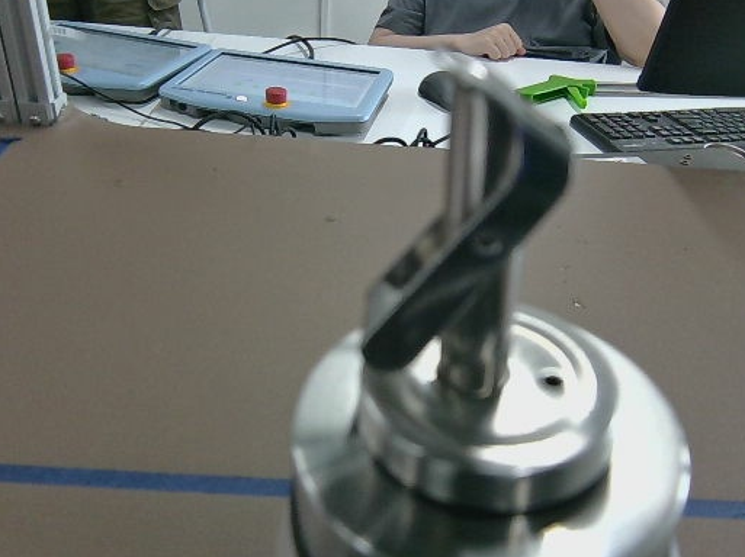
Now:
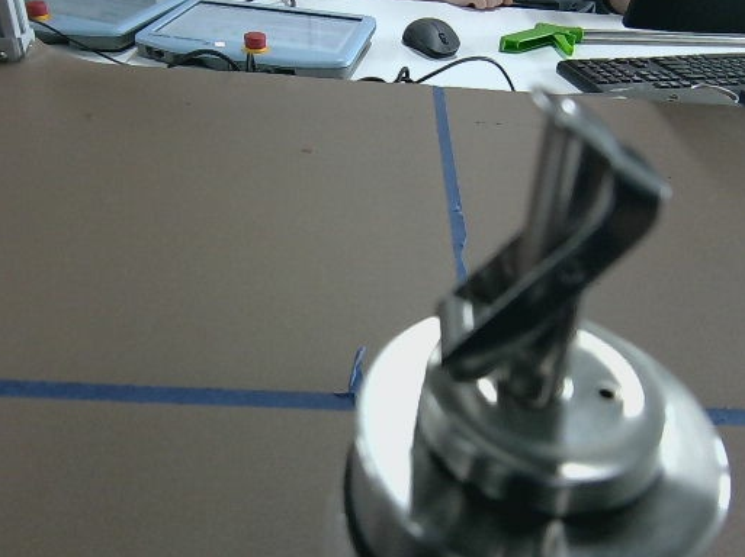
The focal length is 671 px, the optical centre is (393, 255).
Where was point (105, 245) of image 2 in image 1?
[136, 322]
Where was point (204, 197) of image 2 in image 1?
[231, 270]
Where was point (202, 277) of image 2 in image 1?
[231, 356]
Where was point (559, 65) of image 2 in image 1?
[573, 119]
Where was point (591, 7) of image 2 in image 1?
[602, 57]
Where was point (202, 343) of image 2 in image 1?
[232, 427]
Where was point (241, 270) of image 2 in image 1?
[268, 349]
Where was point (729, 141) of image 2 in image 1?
[744, 209]
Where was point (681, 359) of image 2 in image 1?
[701, 447]
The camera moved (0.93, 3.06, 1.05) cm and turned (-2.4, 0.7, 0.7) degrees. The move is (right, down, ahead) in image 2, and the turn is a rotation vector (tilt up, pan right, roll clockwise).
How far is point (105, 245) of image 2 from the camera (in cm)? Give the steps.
In image 1: (136, 322)
Lens distortion: small
With the camera's turn undone = (136, 322) rotated by (2.4, -0.7, -0.7) degrees = (128, 297)
Disparity in y = 297 - 245 = 52 px
Pixels from centre = 297 - 255 = 42 px
Depth = (focal length * move down - pixels from centre * move ahead) / disparity = (671 * 3.06 - 42 * 1.05) / 52 = (2053.26 - 44.1) / 52 = 2009.16 / 52 = 38.6 cm
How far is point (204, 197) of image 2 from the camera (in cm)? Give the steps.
In image 1: (231, 270)
Lens distortion: small
With the camera's turn undone = (231, 270) rotated by (2.4, -0.7, -0.7) degrees = (222, 244)
Disparity in y = 244 - 197 = 47 px
Pixels from centre = 244 - 255 = -11 px
Depth = (focal length * move down - pixels from centre * move ahead) / disparity = (671 * 3.06 - (-11) * 1.05) / 47 = (2053.26 - (-11.55)) / 47 = 2064.81 / 47 = 43.9 cm
